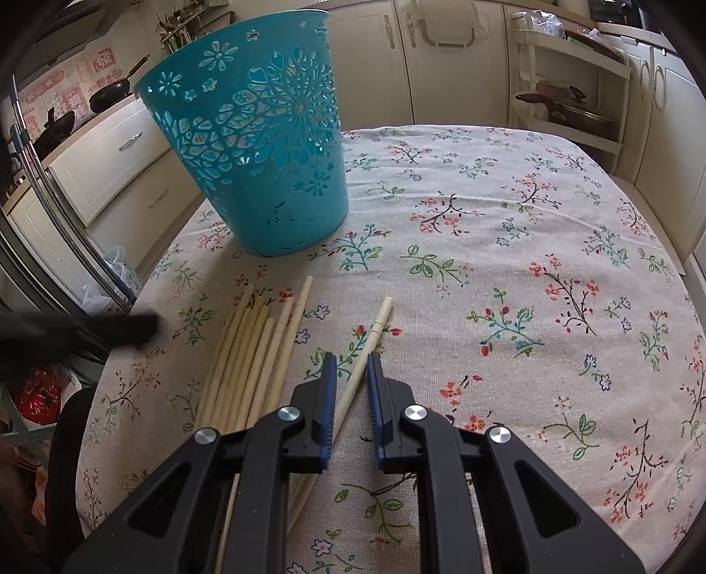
Please determine how far apart the floral tablecloth @ x=508, y=230 and the single chopstick @ x=373, y=340 are. [m] No need to be exact. Answer in JSON.
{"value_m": 0.13}

what is distance of the teal basket @ x=265, y=155 to the camera
[m] No need to be exact. Answer in JSON.
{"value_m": 0.13}

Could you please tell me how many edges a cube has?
Twelve edges

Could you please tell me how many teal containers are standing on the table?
Just one

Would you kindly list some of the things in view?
Container, thin sticks, patterned cloth, gripper jaws, cabinets, pans

Compute the norm of the vector from the teal basket @ x=265, y=155 to the spot at pixel x=227, y=217. [m] No need to be exact. Answer in JSON.
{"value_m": 0.06}

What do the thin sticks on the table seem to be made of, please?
They seem to be made of wood or bamboo.

